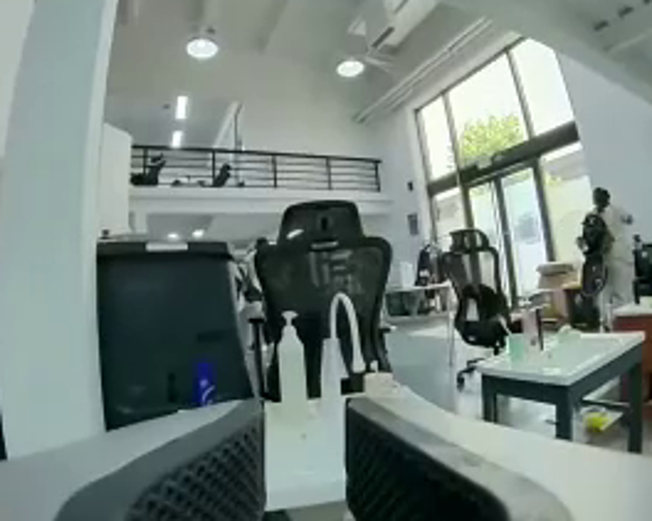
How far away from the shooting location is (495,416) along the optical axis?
4.695ft

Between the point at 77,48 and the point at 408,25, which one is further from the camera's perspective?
the point at 408,25

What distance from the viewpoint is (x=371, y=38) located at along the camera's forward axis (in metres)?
5.70

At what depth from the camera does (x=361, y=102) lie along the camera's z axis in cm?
833.5

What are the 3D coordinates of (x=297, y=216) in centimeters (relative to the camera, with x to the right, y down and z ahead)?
(-10.8, -16.9, 140.8)

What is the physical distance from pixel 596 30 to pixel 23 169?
12.450 ft

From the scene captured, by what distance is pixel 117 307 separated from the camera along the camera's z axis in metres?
1.10

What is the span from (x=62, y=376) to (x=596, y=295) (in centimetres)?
457.6

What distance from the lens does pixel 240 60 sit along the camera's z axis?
704.4cm

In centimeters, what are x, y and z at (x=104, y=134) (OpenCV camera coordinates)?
(-136.2, -75.9, 199.2)

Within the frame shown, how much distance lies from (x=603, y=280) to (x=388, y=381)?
12.136ft

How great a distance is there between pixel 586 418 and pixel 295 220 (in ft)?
5.13

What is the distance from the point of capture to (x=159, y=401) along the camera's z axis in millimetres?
1128

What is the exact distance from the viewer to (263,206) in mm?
7132

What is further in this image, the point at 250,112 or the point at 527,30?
the point at 250,112

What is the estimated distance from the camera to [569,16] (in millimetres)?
2150

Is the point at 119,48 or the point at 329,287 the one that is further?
the point at 119,48

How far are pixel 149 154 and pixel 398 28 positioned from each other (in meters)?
5.33

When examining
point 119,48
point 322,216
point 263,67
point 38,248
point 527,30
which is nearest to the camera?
point 38,248

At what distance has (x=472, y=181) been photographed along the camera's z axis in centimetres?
659.0

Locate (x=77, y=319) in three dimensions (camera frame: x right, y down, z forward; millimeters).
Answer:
(-588, 153, 787)

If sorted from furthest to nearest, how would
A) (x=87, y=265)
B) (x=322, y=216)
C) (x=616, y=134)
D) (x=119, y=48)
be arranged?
1. (x=119, y=48)
2. (x=616, y=134)
3. (x=322, y=216)
4. (x=87, y=265)

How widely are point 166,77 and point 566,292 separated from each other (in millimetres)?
7729
